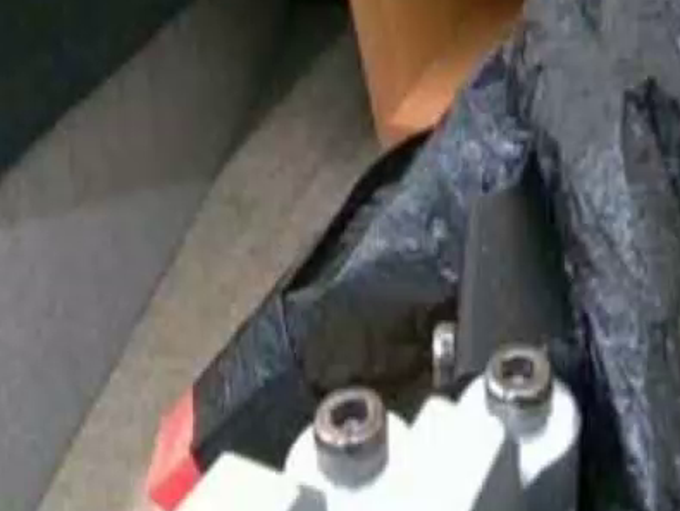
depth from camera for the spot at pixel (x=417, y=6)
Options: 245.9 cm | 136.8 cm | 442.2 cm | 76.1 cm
76.1 cm
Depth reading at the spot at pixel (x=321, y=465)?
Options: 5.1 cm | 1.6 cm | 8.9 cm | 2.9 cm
8.9 cm
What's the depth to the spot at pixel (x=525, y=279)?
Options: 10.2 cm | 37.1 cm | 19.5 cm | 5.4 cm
10.2 cm
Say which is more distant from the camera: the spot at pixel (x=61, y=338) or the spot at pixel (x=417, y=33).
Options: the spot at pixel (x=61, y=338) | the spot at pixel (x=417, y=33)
the spot at pixel (x=417, y=33)
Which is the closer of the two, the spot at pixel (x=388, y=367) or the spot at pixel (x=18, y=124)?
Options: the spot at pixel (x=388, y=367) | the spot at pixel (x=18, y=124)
the spot at pixel (x=388, y=367)
